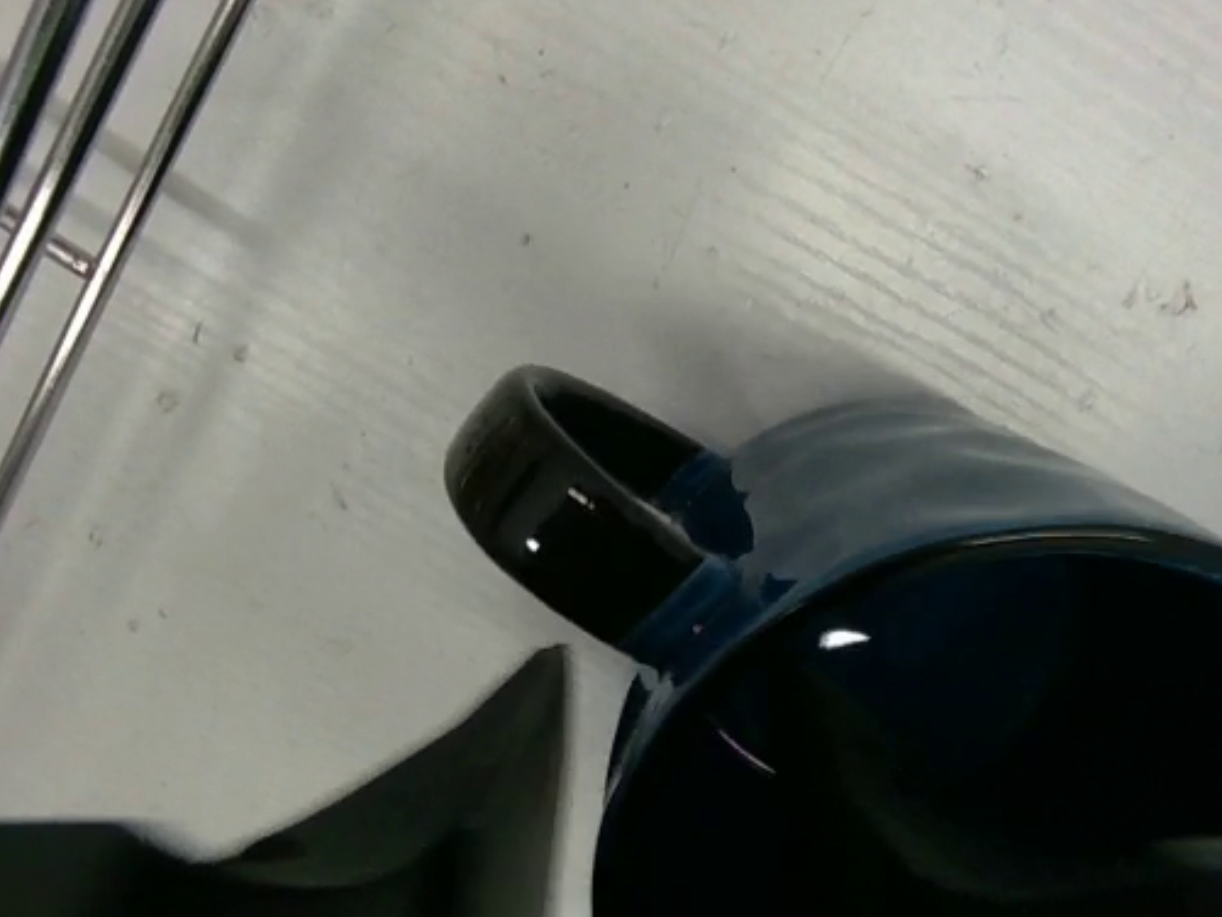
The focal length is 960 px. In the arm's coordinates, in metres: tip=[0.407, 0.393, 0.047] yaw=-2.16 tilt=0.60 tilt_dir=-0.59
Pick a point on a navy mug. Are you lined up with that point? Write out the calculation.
Navy mug: pixel (1018, 713)
Going straight down, the gripper lands at: (661, 625)
Error right in the image ≈ 0.068 m
Error up in the image ≈ -0.029 m
Image right, in the arm's axes = (cos(yaw), sin(yaw)) = (cos(-2.16), sin(-2.16)) = (-0.556, -0.831)
Image up, in the arm's axes = (-sin(yaw), cos(yaw)) = (0.831, -0.556)
Move = error right * image right + error up * image up = 0.068 * (-0.556, -0.831) + (-0.029) * (0.831, -0.556) = (-0.062, -0.040) m
Target = tip + move = (0.407, 0.393) + (-0.062, -0.040) = (0.345, 0.353) m
Length of the move = sqrt((-0.062)^2 + (-0.040)^2) = 0.074 m
Lined up (within 0.02 m)? 0.074 >= 0.02, so no
